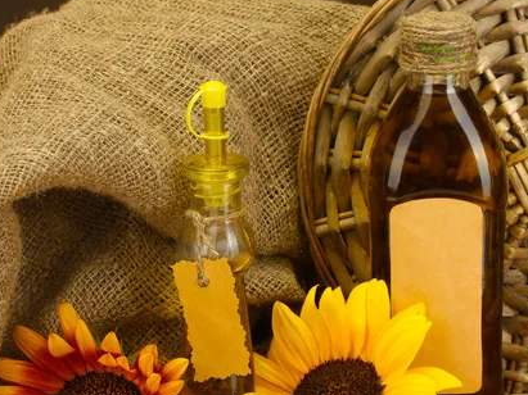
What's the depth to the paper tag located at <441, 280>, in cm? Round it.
approx. 139 cm
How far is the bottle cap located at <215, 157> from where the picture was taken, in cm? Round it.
approx. 136 cm
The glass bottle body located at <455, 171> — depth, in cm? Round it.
approx. 136 cm
